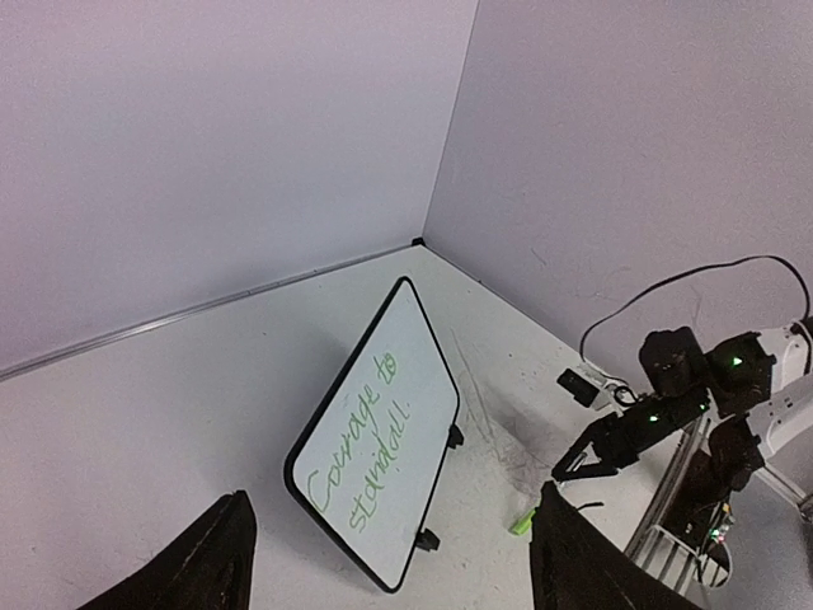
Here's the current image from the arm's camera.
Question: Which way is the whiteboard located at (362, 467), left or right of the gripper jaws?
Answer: left

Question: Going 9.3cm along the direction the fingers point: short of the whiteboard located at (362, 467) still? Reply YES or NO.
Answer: YES.

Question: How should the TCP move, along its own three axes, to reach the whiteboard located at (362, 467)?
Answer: 3.0cm to the left, then 19.8cm down, then 19.5cm forward.

